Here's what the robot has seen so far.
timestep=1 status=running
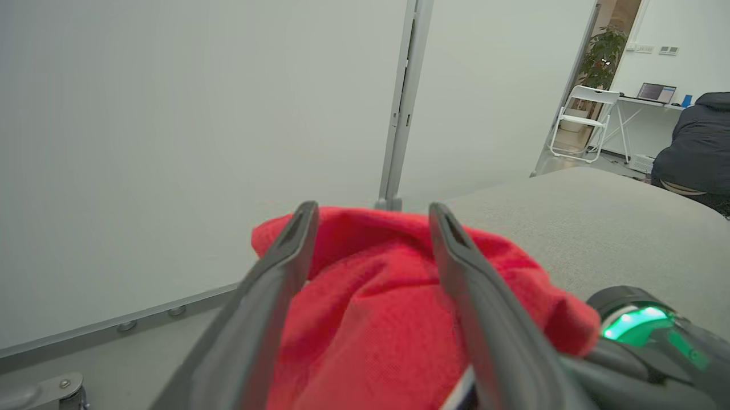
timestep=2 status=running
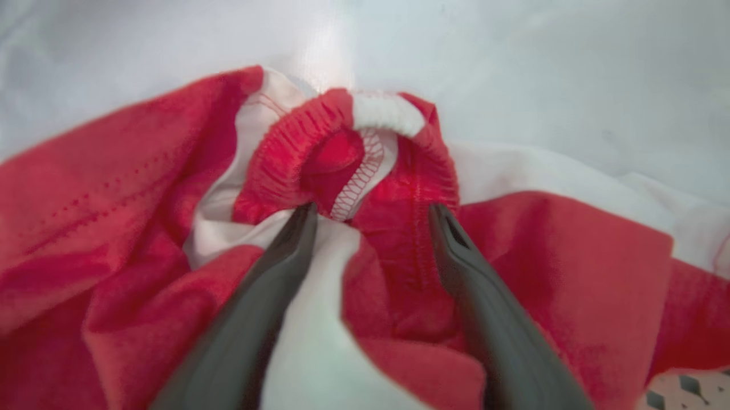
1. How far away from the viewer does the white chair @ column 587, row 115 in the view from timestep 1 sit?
Somewhere near 3270 mm.
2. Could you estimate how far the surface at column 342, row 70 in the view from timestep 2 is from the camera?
I'd estimate 113 mm.
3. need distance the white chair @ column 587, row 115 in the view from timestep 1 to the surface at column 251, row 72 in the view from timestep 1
Roughly 4035 mm.
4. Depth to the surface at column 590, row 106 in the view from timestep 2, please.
116 mm.
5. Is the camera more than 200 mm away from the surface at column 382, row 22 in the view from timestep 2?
no
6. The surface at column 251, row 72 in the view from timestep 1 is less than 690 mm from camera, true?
yes
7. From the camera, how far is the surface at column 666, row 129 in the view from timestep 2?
Depth: 111 mm.
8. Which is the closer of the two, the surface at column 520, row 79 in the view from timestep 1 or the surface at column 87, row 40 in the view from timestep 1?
The surface at column 87, row 40 in the view from timestep 1, I think.
